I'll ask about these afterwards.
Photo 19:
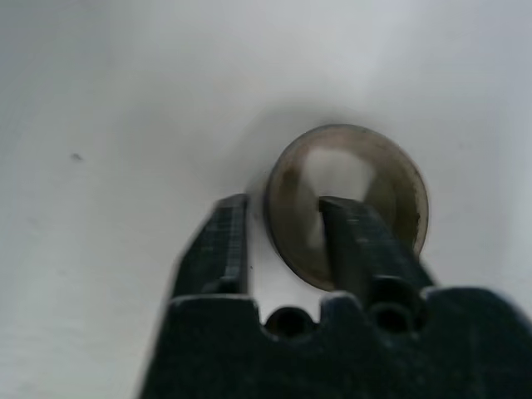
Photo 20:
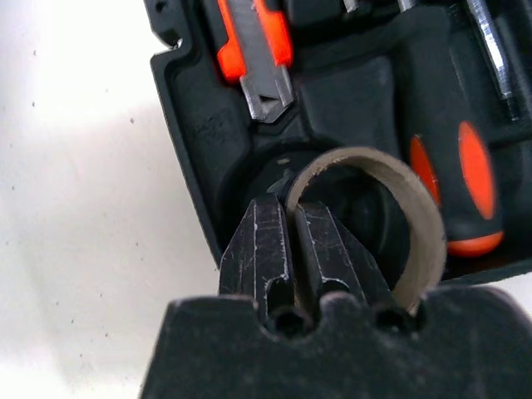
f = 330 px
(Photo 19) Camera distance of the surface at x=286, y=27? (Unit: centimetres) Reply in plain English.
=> About 11.3 cm from the camera.
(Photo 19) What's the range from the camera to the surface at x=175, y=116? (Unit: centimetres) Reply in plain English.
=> 10.7 cm or so.
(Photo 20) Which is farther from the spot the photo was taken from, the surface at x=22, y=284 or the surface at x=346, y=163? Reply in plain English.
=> The surface at x=22, y=284 is deeper.
